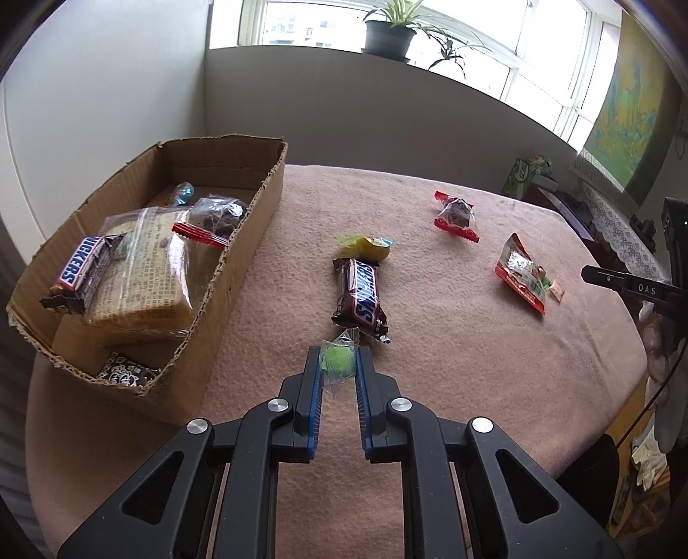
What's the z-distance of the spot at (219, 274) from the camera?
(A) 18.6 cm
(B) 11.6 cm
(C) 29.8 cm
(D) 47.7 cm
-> (B)
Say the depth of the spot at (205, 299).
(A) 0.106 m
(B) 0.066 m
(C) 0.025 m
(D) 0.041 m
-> (A)
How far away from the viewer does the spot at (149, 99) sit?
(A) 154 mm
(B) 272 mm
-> (B)
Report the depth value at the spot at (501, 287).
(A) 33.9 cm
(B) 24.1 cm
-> (B)
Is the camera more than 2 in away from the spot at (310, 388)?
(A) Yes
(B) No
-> (A)
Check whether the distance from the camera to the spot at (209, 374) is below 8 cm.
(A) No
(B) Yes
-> (A)
